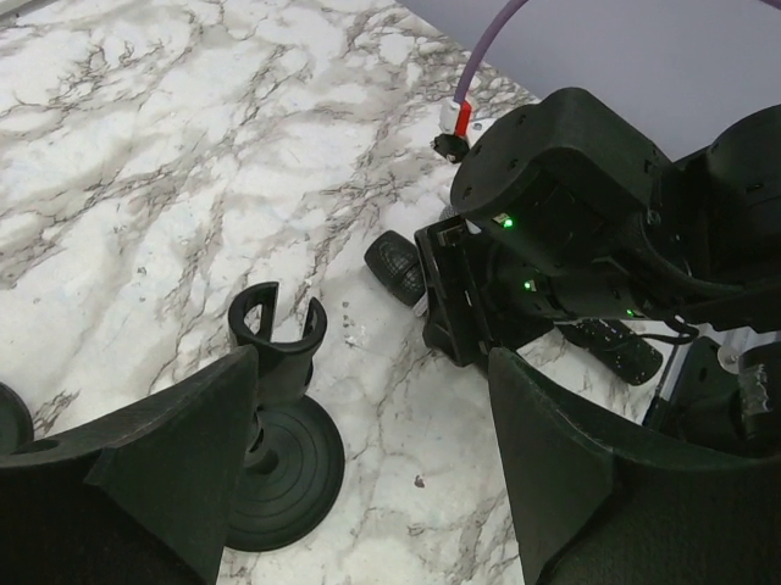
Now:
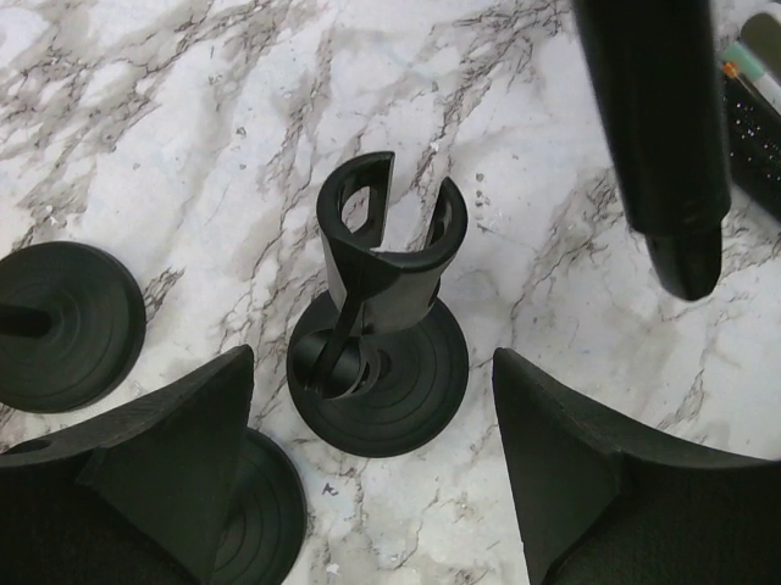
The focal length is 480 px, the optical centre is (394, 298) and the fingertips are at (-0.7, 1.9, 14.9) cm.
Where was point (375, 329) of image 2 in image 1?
[265, 406]
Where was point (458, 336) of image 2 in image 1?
[334, 432]
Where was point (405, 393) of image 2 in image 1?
[291, 484]
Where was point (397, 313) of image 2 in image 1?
[282, 391]
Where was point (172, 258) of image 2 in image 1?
[67, 382]
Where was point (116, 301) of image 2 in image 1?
[5, 426]
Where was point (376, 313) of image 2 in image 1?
[267, 391]
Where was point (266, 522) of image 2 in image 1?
out of view
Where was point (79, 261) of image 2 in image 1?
out of view
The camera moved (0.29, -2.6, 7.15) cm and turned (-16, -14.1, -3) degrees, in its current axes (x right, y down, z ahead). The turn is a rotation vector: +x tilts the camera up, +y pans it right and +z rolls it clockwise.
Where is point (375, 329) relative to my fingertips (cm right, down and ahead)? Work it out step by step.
In image 1: (265, 406)
Lens distortion: small
With the camera's turn undone = (265, 406) rotated by (16, 14.1, 3) degrees = (386, 265)
Disparity in y = 265 - 329 = -64 px
Pixels from centre = 265 - 298 = -33 px
Depth = (focal length * move down - pixels from centre * move ahead) / disparity = (480 * (-2.6) - (-33) * 7.15) / (-64) = (-1248 - (-235.95)) / (-64) = -1012.05 / (-64) = 15.8 cm
Right of the camera = (x - centre x) * depth / focal length = (375 - 394) * 15.8 / 480 = -0.6 cm
Down from the camera = (y - centre y) * depth / focal length = (329 - 298) * 15.8 / 480 = 1.0 cm
From the fingertips = (right, down, depth) - fingertips = (-0.6, 1.0, 15.8) - (-0.7, 1.9, 14.9) = (0.1, -0.9, 0.9) cm
If I closed now, would that point be between the fingertips? maybe
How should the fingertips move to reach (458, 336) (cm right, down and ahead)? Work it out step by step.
In image 1: (334, 432)
Lens distortion: small
With the camera's turn undone = (334, 432) rotated by (16, 14.1, 3) degrees = (450, 294)
Disparity in y = 294 - 336 = -42 px
Pixels from centre = 294 - 298 = -4 px
Depth = (focal length * move down - pixels from centre * move ahead) / disparity = (480 * (-2.6) - (-4) * 7.15) / (-42) = (-1248 - (-28.6)) / (-42) = -1219.4 / (-42) = 29.0 cm
Right of the camera = (x - centre x) * depth / focal length = (458 - 394) * 29.0 / 480 = 3.9 cm
Down from the camera = (y - centre y) * depth / focal length = (336 - 298) * 29.0 / 480 = 2.3 cm
From the fingertips = (right, down, depth) - fingertips = (3.9, 2.3, 29.0) - (-0.7, 1.9, 14.9) = (4.6, 0.4, 14.1) cm
If I closed now, would that point be between the fingertips? no
